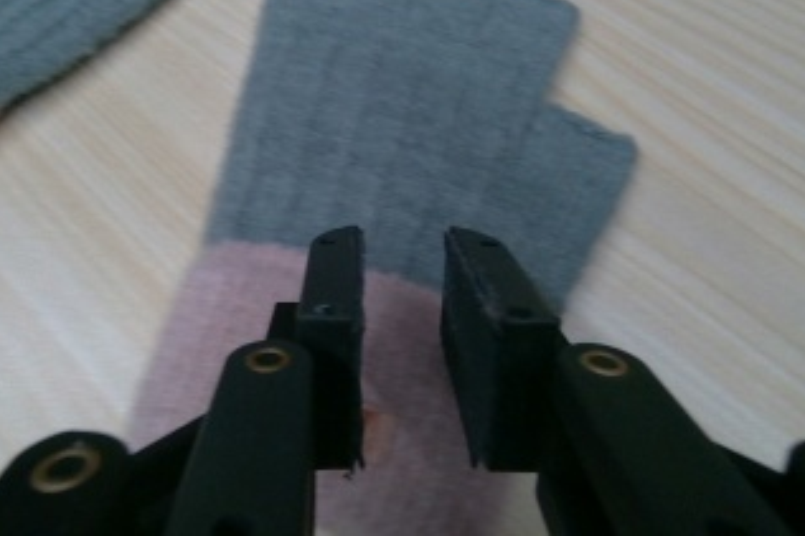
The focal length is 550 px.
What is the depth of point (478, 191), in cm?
14.5
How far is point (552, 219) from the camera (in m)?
0.145
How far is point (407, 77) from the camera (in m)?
0.162
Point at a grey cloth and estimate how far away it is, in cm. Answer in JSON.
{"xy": [402, 138], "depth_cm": 15.7}
